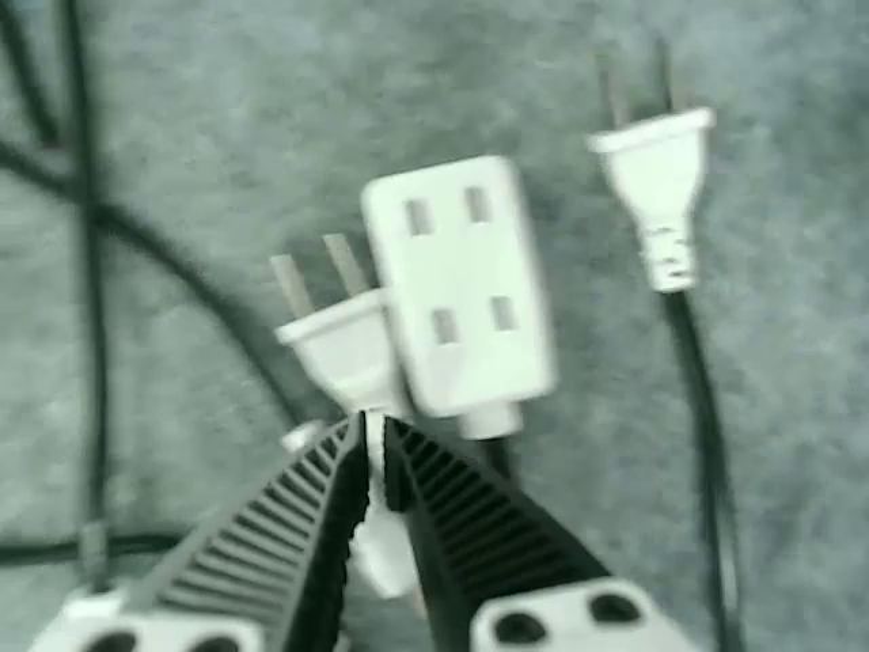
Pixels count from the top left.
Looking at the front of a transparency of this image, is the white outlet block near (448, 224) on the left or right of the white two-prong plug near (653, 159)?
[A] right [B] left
[B] left
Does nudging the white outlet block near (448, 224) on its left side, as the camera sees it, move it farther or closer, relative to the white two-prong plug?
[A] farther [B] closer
[B] closer
